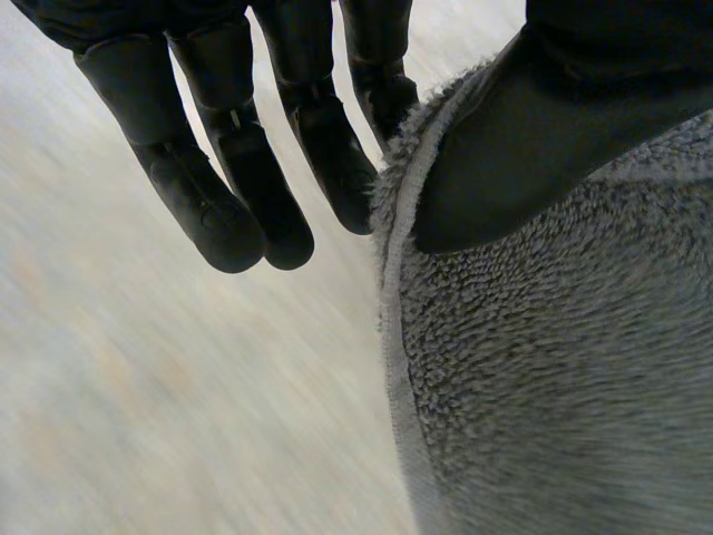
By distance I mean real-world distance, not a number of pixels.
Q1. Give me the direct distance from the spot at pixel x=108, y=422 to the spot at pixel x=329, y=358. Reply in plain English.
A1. A straight line from the spot at pixel x=108, y=422 to the spot at pixel x=329, y=358 would be 24.9cm long.

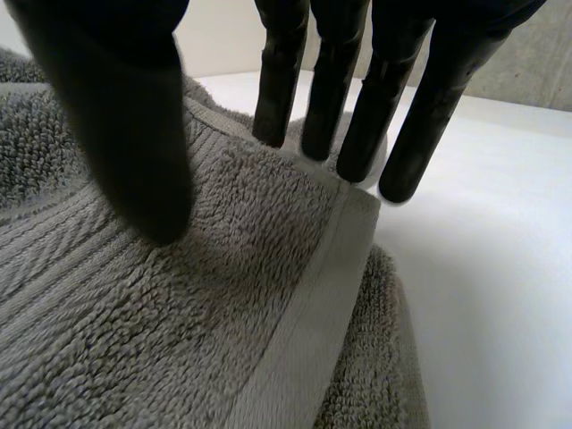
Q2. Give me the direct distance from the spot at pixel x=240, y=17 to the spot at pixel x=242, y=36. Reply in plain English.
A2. A straight line from the spot at pixel x=240, y=17 to the spot at pixel x=242, y=36 would be 3.7cm long.

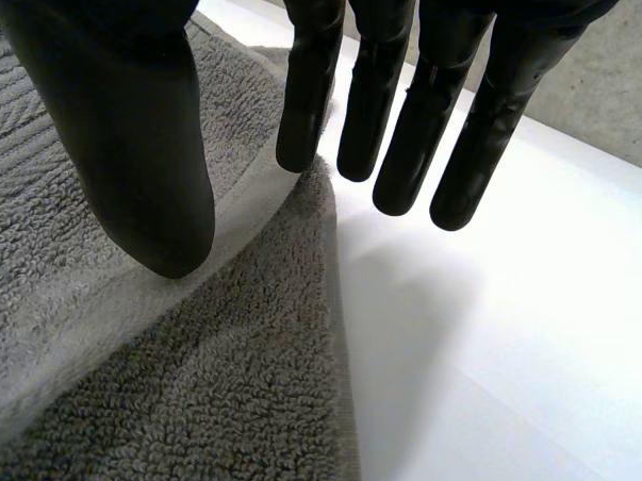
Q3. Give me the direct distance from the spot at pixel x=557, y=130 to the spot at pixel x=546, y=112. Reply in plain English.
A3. A straight line from the spot at pixel x=557, y=130 to the spot at pixel x=546, y=112 would be 2.9cm long.

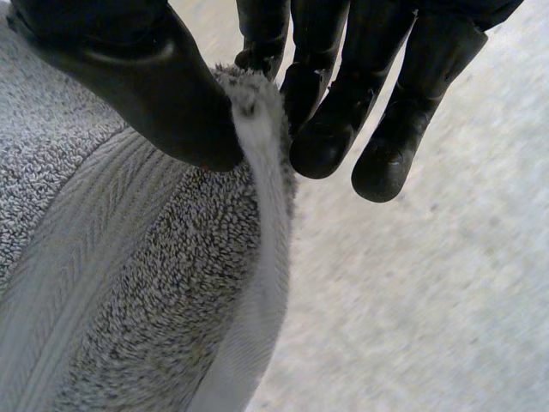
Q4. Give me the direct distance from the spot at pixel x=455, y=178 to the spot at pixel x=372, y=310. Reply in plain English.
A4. A straight line from the spot at pixel x=455, y=178 to the spot at pixel x=372, y=310 would be 29.2cm long.

